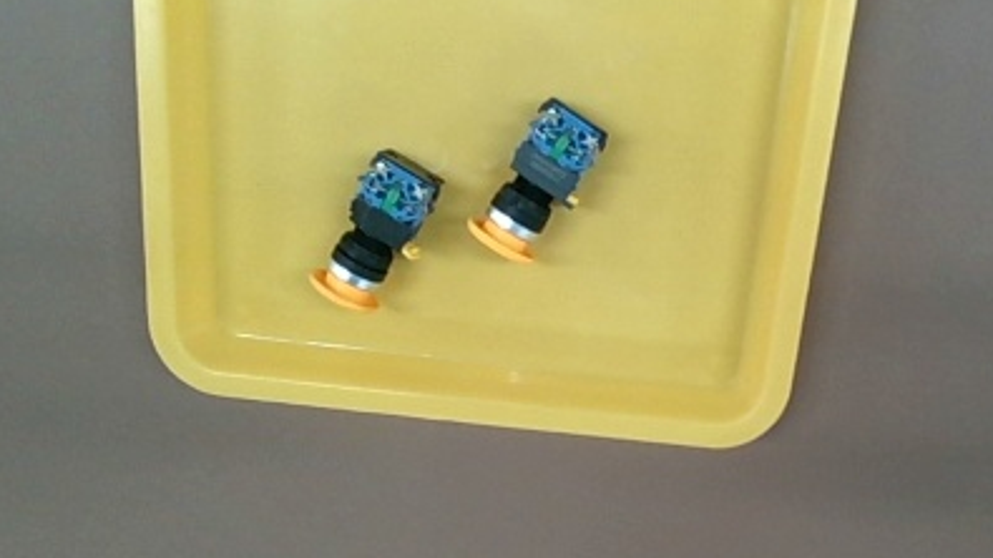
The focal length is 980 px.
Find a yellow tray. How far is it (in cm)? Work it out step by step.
Pixel: (343, 8)
Edges: (142, 109), (824, 184)
Apparent size = √((824 − 142)² + (184 − 109)²) = 686 px
Real size ≈ 33.1 cm
Depth = focal length × real size / apparent size = 980 × 33.1 / 686 = 47.3 cm
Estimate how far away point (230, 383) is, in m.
0.51
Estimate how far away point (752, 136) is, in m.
0.49
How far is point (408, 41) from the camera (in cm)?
48.1
